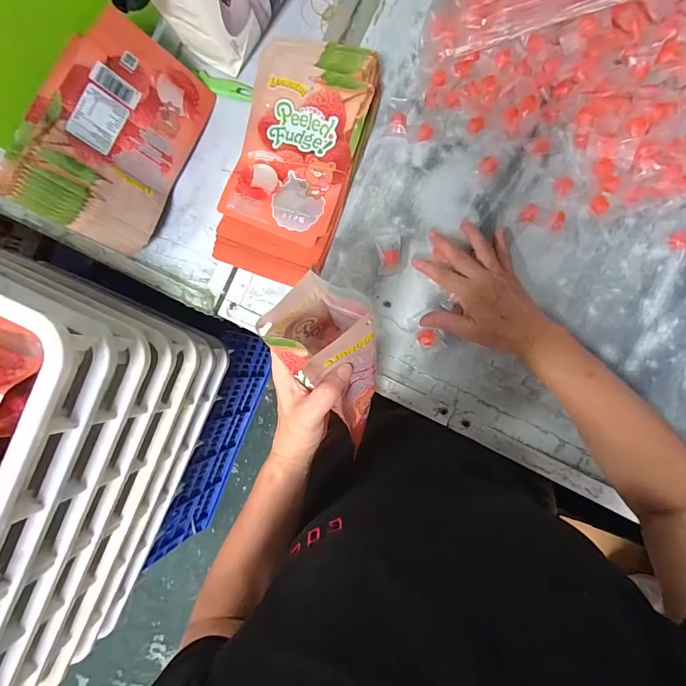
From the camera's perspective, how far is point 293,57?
50.1 centimetres

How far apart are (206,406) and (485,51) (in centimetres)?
71.1

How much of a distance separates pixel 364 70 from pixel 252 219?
0.767 feet

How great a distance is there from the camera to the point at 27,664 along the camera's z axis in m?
0.547

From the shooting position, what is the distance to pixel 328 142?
0.517 metres

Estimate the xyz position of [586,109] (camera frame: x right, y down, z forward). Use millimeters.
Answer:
(302, -290, 480)

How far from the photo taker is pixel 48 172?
45.9 centimetres

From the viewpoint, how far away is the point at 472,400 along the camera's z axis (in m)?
0.501

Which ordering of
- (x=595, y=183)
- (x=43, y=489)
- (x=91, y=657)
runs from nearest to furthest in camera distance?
1. (x=43, y=489)
2. (x=595, y=183)
3. (x=91, y=657)

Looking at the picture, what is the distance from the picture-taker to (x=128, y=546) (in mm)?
676

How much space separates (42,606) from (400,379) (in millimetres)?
558

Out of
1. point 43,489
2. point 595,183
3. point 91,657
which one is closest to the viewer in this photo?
point 43,489

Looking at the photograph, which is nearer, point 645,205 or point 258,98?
point 645,205

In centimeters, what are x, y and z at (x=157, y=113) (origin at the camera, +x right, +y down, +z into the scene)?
(-25.7, -31.7, 53.5)

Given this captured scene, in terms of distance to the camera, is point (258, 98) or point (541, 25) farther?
point (258, 98)

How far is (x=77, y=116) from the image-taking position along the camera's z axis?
487mm

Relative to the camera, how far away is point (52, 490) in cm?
44.7

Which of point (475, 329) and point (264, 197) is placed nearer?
point (475, 329)

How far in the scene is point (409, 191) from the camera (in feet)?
1.744

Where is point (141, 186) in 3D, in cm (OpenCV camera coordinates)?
(-28.0, -21.6, 53.7)

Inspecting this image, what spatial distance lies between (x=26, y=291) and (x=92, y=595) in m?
0.495

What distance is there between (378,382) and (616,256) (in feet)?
1.104

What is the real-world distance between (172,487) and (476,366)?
608 mm
